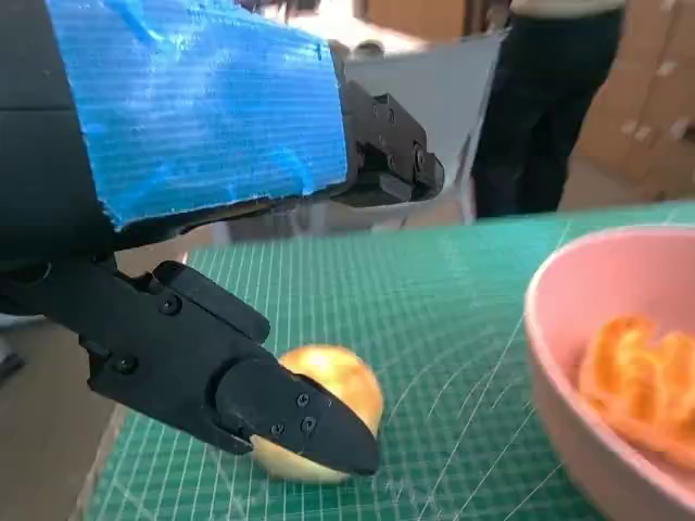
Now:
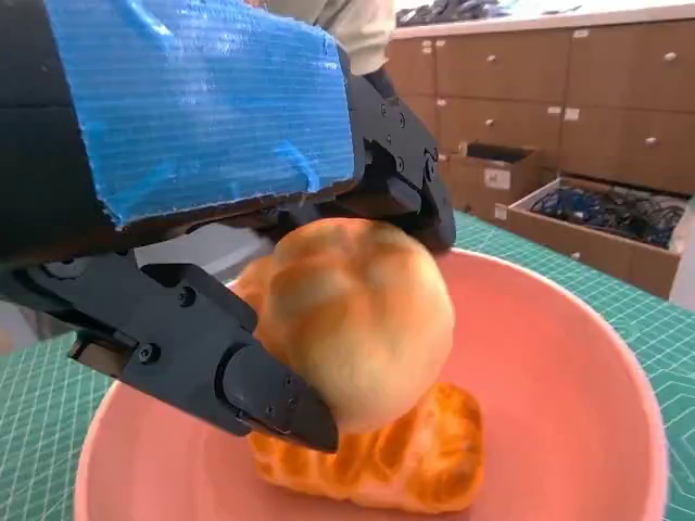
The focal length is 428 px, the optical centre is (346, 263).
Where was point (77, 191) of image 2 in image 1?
on the gripper
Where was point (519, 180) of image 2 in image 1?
out of view
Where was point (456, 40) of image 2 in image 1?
out of view
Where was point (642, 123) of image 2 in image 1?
out of view
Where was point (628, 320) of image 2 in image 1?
out of view
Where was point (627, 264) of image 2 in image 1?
out of view
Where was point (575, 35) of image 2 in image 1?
out of view
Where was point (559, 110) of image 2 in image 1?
out of view
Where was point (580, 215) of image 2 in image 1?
out of view
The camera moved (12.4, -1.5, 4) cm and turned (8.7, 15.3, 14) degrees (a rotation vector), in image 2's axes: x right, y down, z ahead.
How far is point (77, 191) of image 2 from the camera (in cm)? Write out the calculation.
Match in image 1: it moves with the camera, so can't triangulate
Depth ≈ 5.3 cm
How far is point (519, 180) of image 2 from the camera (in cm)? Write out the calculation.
Match in image 1: out of view, so can't triangulate
Depth ≈ 183.9 cm
